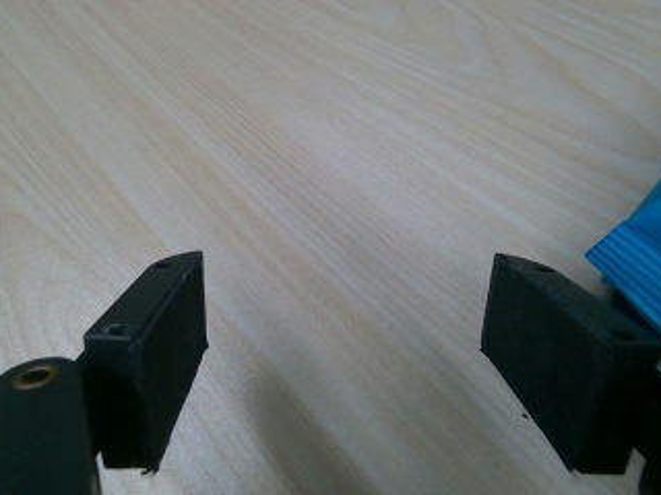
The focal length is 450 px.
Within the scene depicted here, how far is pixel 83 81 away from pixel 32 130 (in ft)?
0.099

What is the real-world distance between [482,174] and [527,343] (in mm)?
74

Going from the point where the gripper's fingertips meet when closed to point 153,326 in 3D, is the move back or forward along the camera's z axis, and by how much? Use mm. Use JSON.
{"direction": "back", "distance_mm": 45}

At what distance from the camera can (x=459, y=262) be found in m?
0.131

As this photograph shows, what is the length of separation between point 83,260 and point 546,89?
6.54 inches

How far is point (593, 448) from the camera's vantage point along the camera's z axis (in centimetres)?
7.1

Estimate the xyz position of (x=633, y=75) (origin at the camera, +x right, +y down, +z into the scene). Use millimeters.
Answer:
(103, -59, 160)

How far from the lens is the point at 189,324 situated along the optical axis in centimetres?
8.5

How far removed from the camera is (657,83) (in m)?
0.157

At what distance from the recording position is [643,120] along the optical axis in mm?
151

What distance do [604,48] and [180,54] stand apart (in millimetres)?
162

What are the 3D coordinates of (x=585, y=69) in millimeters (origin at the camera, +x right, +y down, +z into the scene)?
(89, -63, 163)

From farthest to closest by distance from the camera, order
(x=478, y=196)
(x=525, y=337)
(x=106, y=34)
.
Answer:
(x=106, y=34) > (x=478, y=196) > (x=525, y=337)

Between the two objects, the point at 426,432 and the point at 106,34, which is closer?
the point at 426,432

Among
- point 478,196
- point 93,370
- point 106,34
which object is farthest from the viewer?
point 106,34

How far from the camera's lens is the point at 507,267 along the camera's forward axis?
9.1cm

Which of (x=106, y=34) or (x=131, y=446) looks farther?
(x=106, y=34)

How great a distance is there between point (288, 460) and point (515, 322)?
0.063 meters

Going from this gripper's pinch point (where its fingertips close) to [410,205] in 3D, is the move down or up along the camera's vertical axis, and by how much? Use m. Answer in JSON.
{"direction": "up", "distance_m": 0.022}

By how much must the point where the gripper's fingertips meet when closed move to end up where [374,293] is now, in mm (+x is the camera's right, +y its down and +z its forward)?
(11, 5, 15)

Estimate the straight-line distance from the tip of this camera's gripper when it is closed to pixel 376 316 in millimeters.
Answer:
20

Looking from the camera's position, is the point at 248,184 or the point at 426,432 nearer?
the point at 426,432

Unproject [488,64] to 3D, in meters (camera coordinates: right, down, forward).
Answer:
(0.057, -0.067, 0.168)

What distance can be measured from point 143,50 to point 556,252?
0.178 m

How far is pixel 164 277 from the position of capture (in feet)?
0.264

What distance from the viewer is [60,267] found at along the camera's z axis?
139 mm

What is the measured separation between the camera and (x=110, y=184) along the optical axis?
0.503ft
